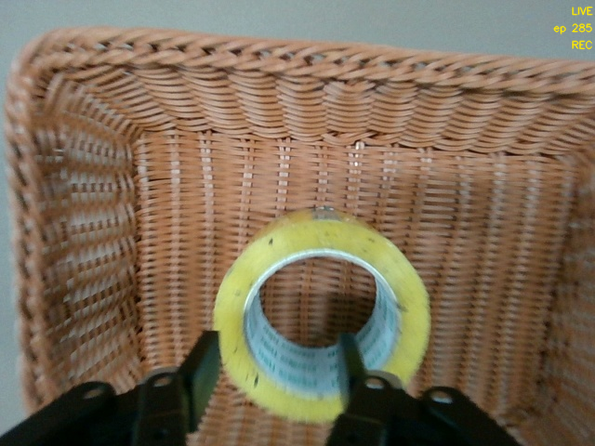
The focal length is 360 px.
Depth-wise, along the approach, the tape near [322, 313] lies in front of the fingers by seventy-seven millimetres.
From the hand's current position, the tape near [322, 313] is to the right.
